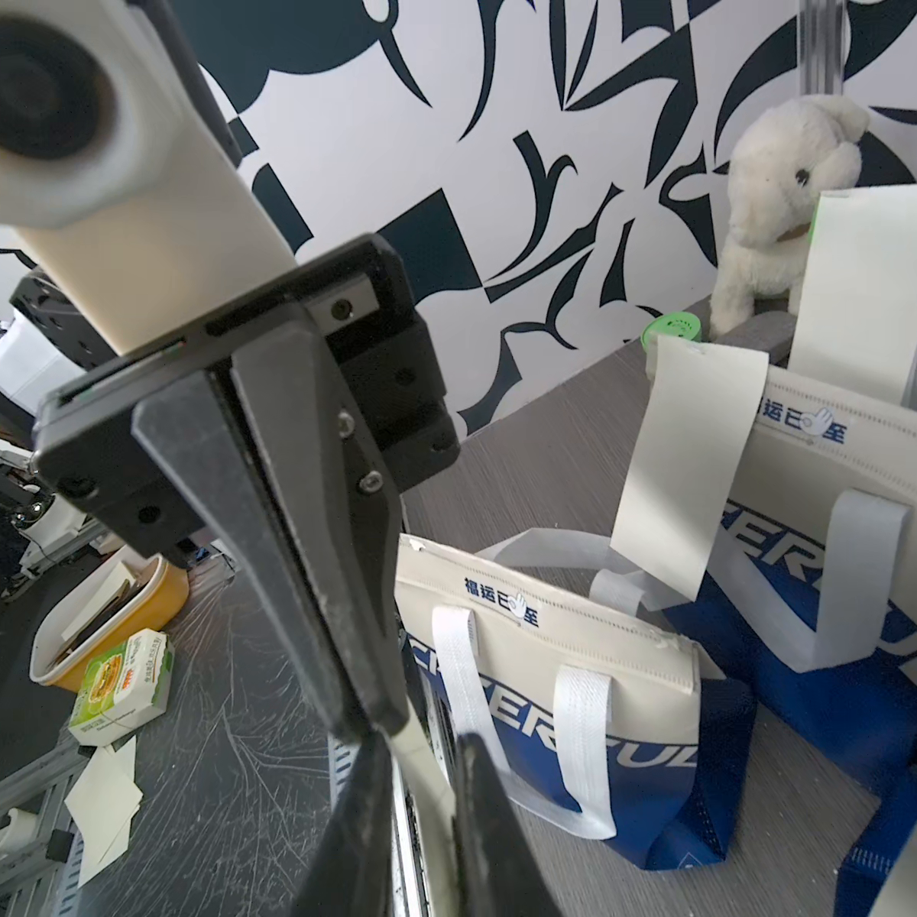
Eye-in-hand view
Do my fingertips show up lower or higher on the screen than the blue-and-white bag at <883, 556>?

Lower

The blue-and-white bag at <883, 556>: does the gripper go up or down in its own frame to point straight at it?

Down

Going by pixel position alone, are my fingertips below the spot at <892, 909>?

No

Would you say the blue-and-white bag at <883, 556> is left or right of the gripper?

Right

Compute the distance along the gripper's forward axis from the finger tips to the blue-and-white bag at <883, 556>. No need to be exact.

Approximately 13 centimetres

